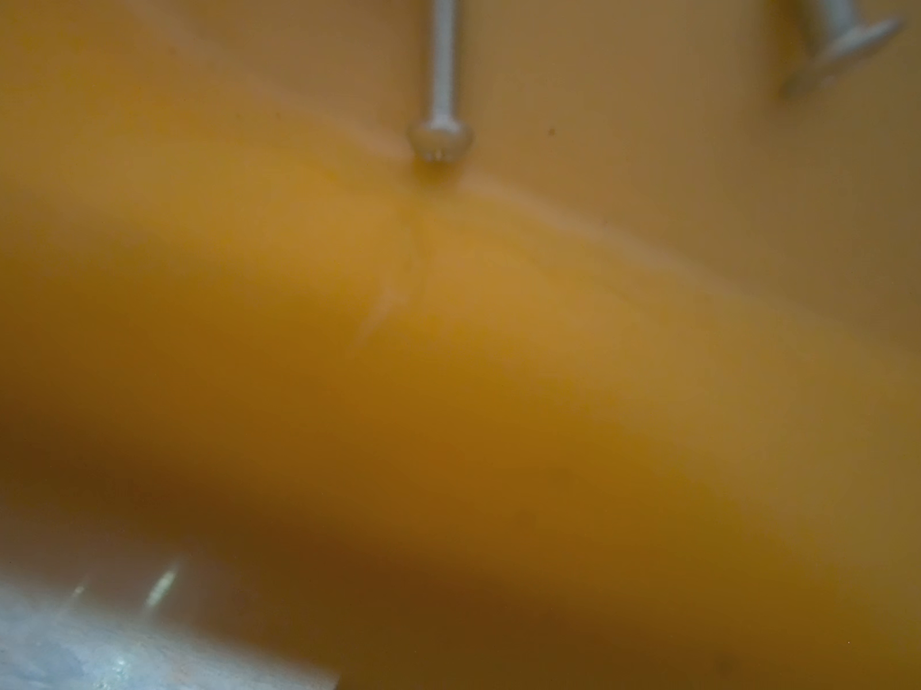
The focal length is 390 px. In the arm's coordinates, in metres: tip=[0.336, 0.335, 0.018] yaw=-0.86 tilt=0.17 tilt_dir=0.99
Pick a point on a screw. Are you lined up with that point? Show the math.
Screw: pixel (440, 137)
Spot straight below the gripper: (451, 586)
Error right in the image: about -0.003 m
Error up in the image: about 0.091 m
Image right, in the arm's axes = (cos(yaw), sin(yaw)) = (cos(-0.86), sin(-0.86)) = (0.652, -0.758)
Image up, in the arm's axes = (-sin(yaw), cos(yaw)) = (0.758, 0.652)
Move = error right * image right + error up * image up = -0.003 * (0.652, -0.758) + 0.091 * (0.758, 0.652) = (0.067, 0.062) m
Target = tip + move = (0.336, 0.335) + (0.067, 0.062) = (0.403, 0.397) m
Length of the move = sqrt(0.067^2 + 0.062^2) = 0.091 m
Lined up (within 0.02 m)? 0.091 >= 0.02, so no
